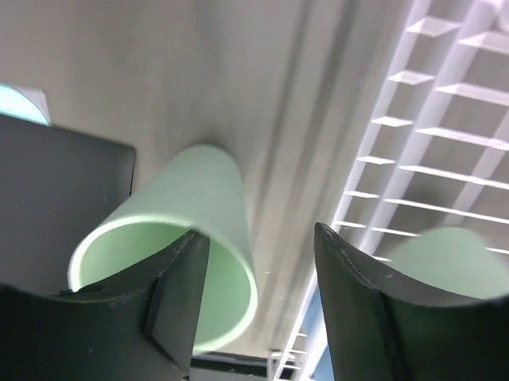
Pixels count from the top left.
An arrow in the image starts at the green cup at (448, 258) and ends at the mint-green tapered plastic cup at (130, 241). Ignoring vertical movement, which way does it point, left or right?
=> left
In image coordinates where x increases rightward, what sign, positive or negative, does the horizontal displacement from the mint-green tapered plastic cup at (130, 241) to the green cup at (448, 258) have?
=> positive
